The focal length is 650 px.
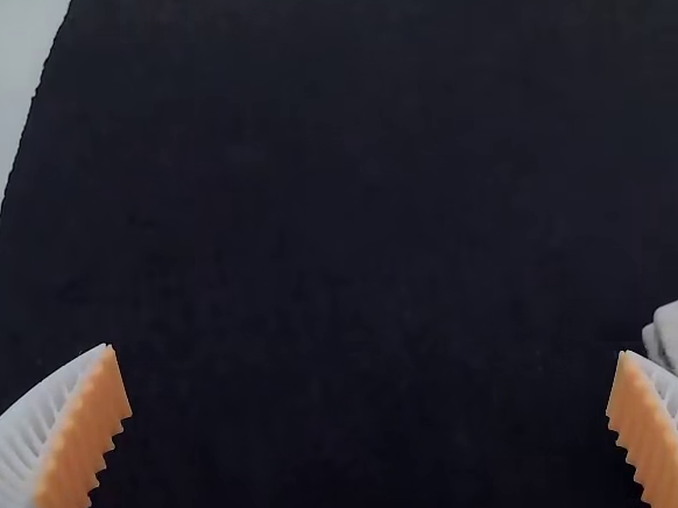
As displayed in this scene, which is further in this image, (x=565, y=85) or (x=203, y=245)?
(x=565, y=85)

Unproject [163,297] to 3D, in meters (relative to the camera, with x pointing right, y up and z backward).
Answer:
(-0.068, -0.017, -0.241)

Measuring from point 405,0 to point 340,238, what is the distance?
0.198m

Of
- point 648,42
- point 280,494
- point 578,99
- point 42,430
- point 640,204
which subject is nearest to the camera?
point 42,430

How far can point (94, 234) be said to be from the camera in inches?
10.22

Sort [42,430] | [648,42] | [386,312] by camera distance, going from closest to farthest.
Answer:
[42,430], [386,312], [648,42]

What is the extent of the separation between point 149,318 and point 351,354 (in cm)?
7.8

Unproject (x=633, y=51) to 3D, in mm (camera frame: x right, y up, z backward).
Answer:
(188, 132, -359)

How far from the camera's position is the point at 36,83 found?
0.328 meters

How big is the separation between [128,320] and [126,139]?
10.5cm

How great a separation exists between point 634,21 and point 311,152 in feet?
0.879

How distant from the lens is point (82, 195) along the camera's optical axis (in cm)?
27.3

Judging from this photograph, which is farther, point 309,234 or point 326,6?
point 326,6

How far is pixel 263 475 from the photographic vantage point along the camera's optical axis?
0.657ft

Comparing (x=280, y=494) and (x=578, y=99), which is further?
(x=578, y=99)

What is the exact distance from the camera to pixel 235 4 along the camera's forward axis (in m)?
0.373

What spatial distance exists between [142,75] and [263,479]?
231 mm

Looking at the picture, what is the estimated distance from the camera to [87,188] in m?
0.276

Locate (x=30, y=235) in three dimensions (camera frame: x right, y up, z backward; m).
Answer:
(-0.140, 0.008, -0.259)

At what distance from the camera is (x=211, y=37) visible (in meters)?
0.348

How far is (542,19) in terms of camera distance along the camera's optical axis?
0.373m

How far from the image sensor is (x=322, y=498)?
0.196 metres

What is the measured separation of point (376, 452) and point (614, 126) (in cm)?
21.7
